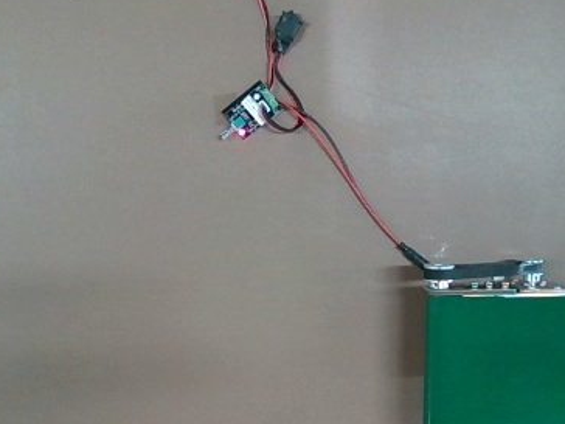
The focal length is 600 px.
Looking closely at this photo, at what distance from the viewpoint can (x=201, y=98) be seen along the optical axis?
60.3cm

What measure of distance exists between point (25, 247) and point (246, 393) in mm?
273

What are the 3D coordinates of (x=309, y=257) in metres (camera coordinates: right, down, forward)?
(0.027, 0.047, 0.617)

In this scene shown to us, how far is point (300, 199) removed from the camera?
2.011 feet

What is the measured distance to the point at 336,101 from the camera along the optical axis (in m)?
0.609

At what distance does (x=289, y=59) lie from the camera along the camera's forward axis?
0.604 m

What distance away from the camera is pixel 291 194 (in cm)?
61.2

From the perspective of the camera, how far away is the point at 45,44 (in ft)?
1.943

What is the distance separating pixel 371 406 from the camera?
62.8cm

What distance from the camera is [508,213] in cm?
62.2

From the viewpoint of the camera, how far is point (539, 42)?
61.3cm

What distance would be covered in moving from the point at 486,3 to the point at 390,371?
1.249ft

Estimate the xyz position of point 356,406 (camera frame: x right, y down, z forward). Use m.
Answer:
(0.078, 0.206, 0.627)

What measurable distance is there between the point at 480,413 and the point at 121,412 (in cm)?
36.2

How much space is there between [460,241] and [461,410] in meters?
0.169

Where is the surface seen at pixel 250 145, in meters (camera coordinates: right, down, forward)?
(-0.032, -0.066, 0.608)

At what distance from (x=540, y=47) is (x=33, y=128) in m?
0.509

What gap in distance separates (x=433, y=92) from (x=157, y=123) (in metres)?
0.276
